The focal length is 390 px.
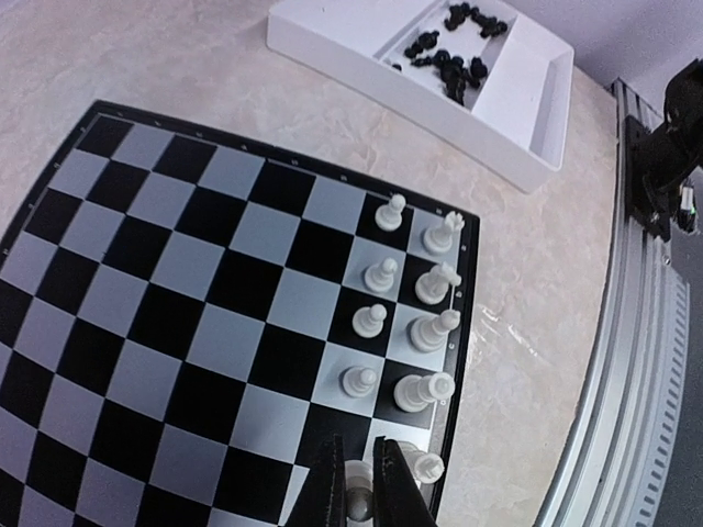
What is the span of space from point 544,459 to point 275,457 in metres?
0.169

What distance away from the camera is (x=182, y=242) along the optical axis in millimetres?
193

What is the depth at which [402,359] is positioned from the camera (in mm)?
196

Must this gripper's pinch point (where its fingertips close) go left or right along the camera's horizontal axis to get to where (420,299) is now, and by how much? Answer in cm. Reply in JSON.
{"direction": "right", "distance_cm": 3.5}

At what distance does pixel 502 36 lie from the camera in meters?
0.392

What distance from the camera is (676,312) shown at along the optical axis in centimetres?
28.8

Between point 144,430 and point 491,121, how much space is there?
342mm

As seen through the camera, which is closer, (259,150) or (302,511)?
(302,511)

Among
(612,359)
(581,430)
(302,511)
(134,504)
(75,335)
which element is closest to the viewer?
(302,511)

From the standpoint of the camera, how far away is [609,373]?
0.798ft

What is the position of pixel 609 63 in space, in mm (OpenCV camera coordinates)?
(403, -316, 460)

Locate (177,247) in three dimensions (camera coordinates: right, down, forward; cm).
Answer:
(-9.3, -0.9, 19.1)

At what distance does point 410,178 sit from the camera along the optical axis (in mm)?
267

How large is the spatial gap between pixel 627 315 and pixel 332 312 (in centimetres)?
25.4

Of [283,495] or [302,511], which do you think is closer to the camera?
[302,511]

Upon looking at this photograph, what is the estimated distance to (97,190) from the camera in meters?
0.192

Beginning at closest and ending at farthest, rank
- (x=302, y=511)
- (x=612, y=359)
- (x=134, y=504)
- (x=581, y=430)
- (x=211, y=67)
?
(x=302, y=511)
(x=134, y=504)
(x=581, y=430)
(x=612, y=359)
(x=211, y=67)

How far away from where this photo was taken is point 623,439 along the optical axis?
0.732ft

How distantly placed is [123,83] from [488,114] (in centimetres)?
31.1

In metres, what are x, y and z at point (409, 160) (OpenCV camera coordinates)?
(0.041, -0.075, 0.274)

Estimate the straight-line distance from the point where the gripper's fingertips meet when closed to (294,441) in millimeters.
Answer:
85

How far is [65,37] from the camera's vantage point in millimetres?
255

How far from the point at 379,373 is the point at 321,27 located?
1.011 feet

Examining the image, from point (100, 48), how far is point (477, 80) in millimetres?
348

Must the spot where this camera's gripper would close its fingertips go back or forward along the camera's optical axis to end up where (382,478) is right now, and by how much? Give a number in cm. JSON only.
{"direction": "back", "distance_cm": 2.1}

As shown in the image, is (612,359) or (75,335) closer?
(75,335)

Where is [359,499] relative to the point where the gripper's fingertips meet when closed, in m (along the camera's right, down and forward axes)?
(0.000, 0.005, -0.014)
